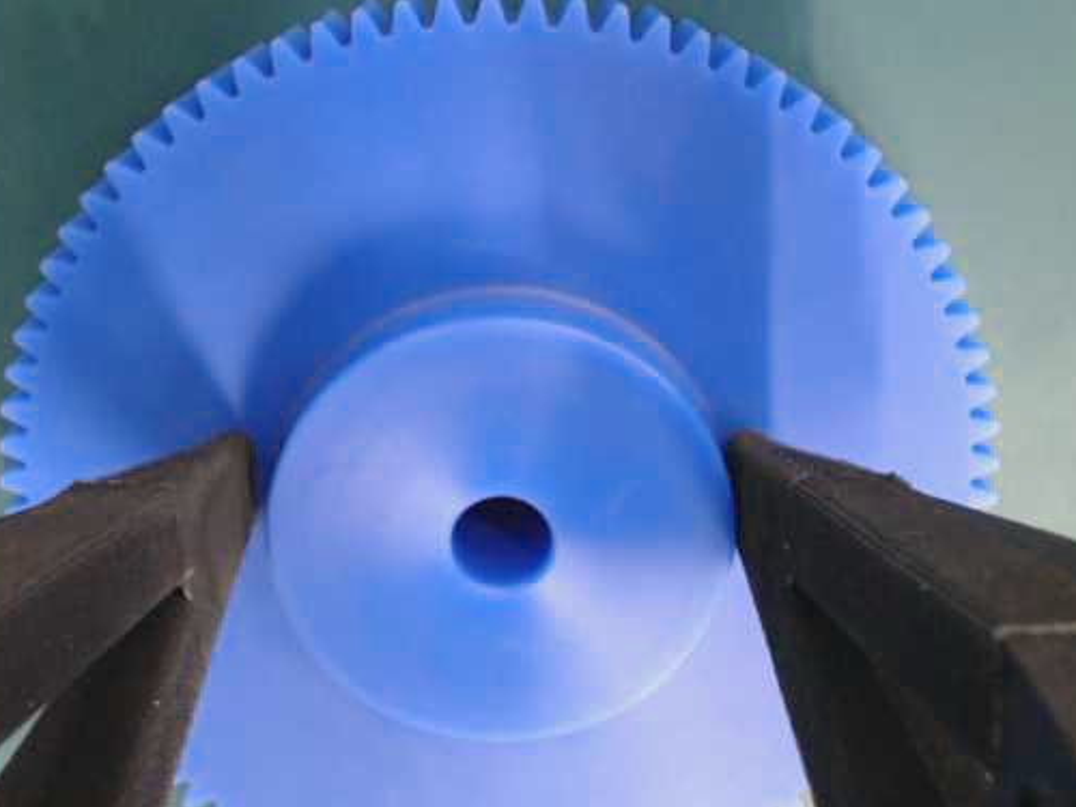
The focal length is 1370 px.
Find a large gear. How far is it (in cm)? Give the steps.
Location: (515, 218)
Endpoints: (6, 434), (994, 421)
Size in the image = √((994 − 6)² + (434 − 421)²) = 988 px
Real size ≈ 12.7 cm
Distance from the camera = focal length × real size ÷ size in the image = 1370 × 12.7 ÷ 988 = 17.6 cm
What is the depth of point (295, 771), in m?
0.191
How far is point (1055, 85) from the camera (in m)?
0.174
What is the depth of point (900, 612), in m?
0.106
